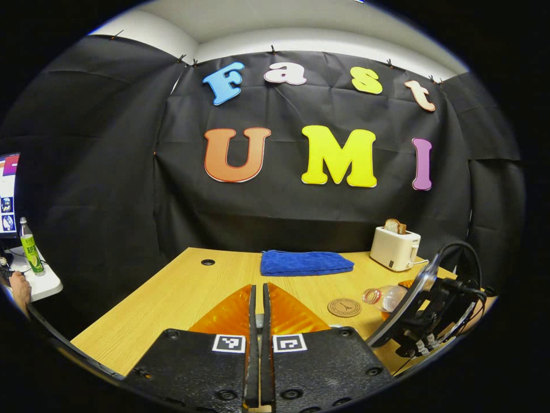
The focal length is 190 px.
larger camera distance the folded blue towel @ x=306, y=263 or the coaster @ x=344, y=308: folded blue towel
